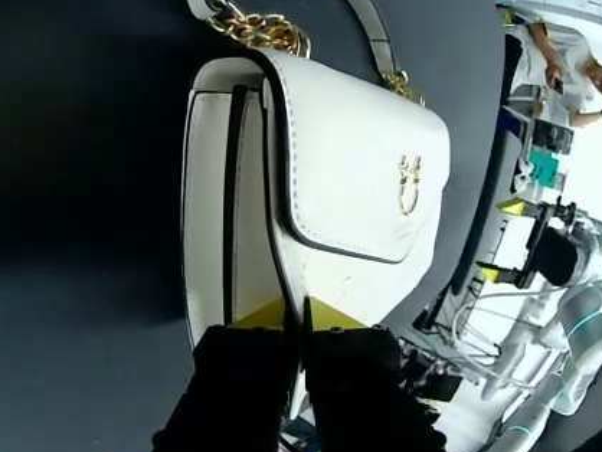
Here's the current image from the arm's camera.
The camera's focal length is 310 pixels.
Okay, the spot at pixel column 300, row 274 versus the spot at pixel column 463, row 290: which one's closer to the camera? spot at pixel column 300, row 274
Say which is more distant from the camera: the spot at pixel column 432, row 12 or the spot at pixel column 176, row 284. spot at pixel column 432, row 12
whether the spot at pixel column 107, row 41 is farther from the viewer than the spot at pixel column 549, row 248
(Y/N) N
